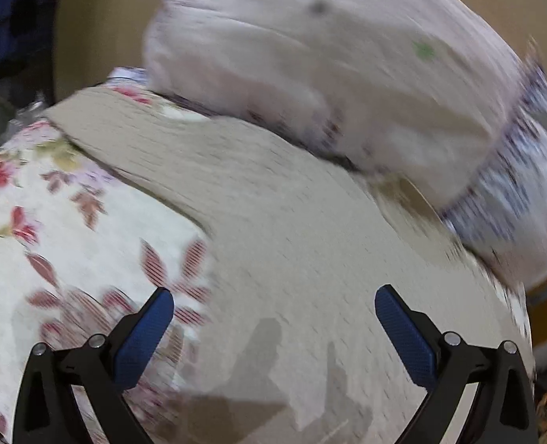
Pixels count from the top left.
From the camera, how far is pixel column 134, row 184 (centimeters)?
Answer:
23.8
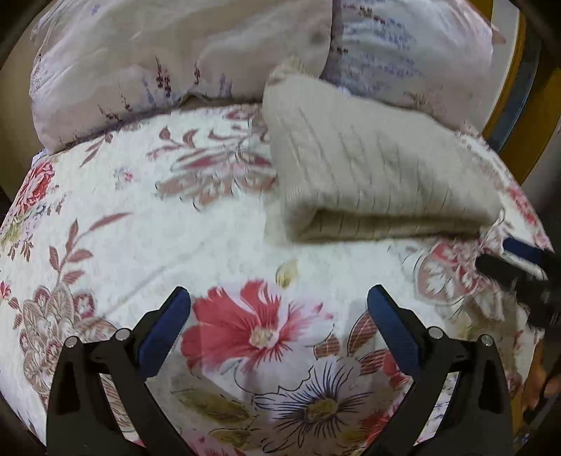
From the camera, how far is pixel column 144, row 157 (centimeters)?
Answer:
21.3
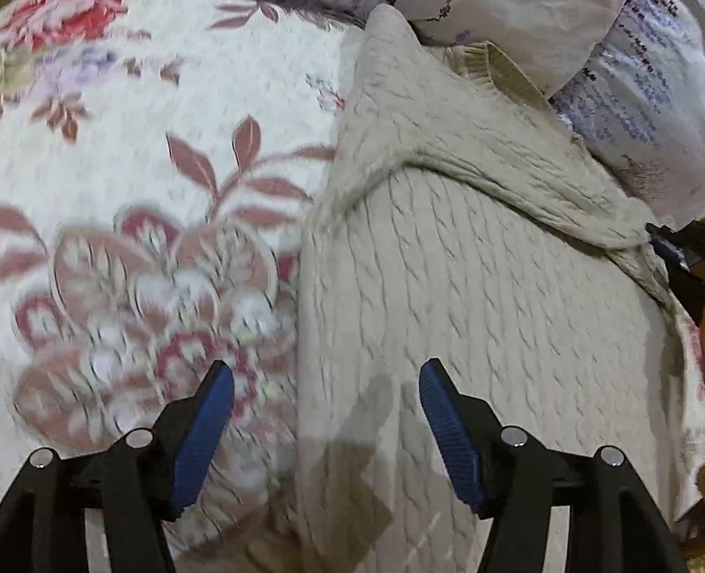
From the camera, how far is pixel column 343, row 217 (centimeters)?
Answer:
20.1
